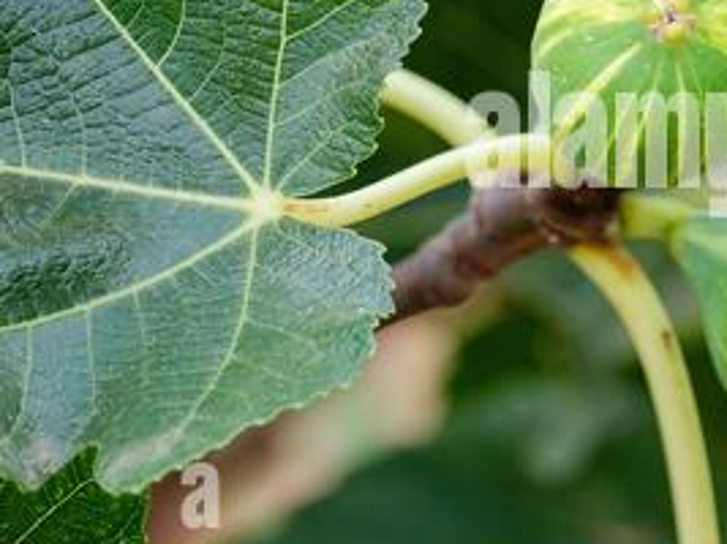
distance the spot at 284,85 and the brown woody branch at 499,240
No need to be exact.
Around 4 centimeters, point to point.
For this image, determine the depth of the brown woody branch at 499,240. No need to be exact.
I'd estimate 47 centimeters.
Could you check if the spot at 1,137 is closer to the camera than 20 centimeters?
Nope
